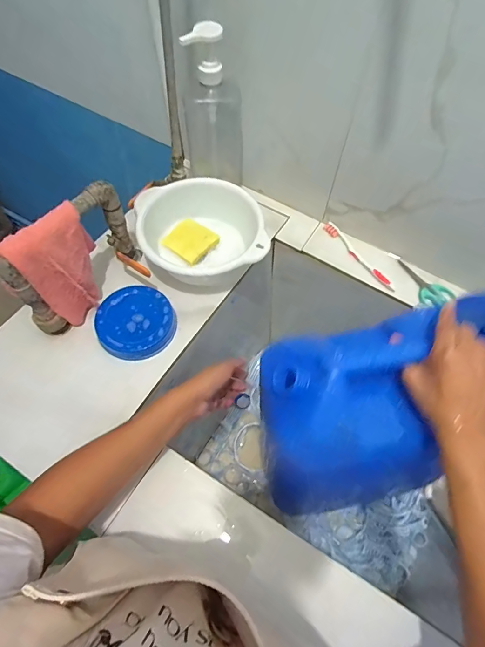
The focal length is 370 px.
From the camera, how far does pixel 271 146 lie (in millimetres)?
651

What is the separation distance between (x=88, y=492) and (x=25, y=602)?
0.611ft

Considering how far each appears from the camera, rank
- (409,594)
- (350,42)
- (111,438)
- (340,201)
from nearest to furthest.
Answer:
(111,438) < (350,42) < (340,201) < (409,594)

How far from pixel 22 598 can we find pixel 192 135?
63.5 cm

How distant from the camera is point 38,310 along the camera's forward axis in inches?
21.38

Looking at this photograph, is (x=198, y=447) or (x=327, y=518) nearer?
(x=327, y=518)

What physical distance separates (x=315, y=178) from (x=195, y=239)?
238mm

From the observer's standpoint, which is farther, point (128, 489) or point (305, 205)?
point (305, 205)

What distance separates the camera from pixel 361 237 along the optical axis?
68.2 centimetres

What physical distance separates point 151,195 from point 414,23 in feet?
1.389

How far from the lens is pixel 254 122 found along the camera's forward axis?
0.632 metres

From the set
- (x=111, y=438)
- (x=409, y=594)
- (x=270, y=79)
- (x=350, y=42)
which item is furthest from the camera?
(x=409, y=594)

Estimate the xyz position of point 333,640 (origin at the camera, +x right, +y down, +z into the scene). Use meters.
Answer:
(0.103, 0.363, 0.410)

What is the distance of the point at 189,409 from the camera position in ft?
1.579

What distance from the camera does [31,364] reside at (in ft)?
1.900

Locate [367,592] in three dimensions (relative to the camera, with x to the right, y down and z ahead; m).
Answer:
(0.150, 0.324, 0.432)

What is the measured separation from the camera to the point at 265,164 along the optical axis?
0.688 meters

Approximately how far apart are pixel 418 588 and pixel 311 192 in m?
0.827

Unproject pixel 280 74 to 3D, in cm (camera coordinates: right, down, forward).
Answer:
(5.8, -37.4, 55.7)

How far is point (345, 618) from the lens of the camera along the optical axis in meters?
0.420

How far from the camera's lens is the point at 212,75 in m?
0.541

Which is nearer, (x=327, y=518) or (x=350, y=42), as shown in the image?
(x=350, y=42)

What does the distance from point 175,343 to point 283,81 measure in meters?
0.431
